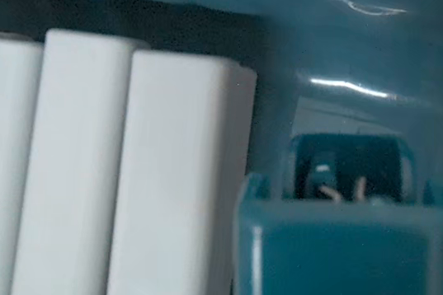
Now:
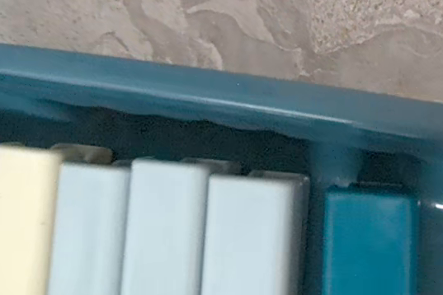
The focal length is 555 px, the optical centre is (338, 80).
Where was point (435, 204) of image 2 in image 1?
[381, 90]
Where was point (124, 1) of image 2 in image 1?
out of view
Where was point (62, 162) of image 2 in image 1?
out of view
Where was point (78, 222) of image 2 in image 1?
out of view
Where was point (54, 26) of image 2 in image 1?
out of view
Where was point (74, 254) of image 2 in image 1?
out of view
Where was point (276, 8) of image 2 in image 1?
out of view
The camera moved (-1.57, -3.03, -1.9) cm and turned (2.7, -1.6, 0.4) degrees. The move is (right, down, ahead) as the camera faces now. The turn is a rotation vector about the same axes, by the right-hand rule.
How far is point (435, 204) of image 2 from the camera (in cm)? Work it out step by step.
In image 1: (381, 90)
Lens distortion: small, but non-square pixels can throw off triangulation
Depth by eye: about 17.8 cm
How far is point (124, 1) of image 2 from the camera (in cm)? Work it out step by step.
In image 1: out of view, so can't triangulate
Depth by eye: about 22.2 cm
